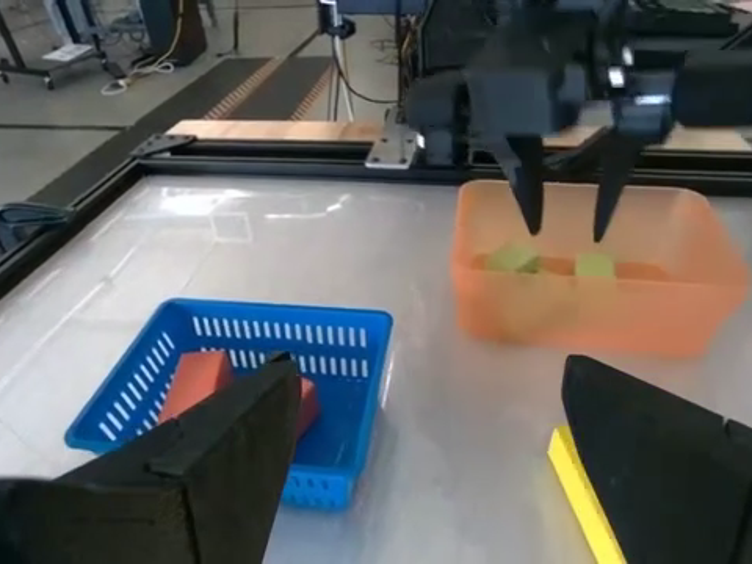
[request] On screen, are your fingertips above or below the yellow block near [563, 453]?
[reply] above
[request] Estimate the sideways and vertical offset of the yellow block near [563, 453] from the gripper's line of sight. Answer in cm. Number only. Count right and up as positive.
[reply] +8.3, -12.1
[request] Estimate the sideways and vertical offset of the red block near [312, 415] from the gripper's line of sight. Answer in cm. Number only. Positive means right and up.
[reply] -5.7, -12.4
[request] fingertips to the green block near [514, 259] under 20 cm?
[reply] no
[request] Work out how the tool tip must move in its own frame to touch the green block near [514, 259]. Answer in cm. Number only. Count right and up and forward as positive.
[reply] +8.6, -5.8, +27.8
